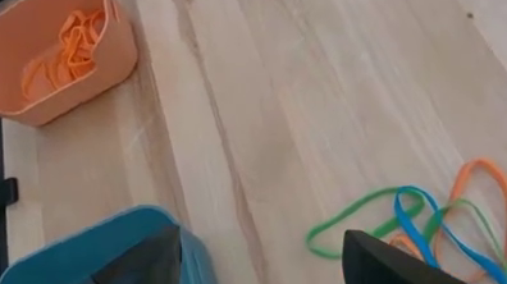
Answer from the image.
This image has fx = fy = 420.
> Would the jaws have to travel up or down in the wrist-cam image to be aimed directly at the orange basket at (x=16, y=41)?
up
> Gripper-frame vertical error to the blue basket at (x=41, y=276) (centimetres)? Roughly is fine.
down 12 cm
> How much does the wrist need to advance for the fingertips to be even with the orange basket at (x=16, y=41) (centimetres)? Roughly is fine.
34 cm
> Is the gripper more to the left than the blue basket at (x=41, y=276) is? (Y/N)
N
> In the direction the gripper is pointing, how far off is the blue basket at (x=41, y=276) (centimetres)? Roughly is fine.
16 cm
> Determine whether the orange basket at (x=16, y=41) is positioned to the right of the gripper in the frame. (Y/N)
N
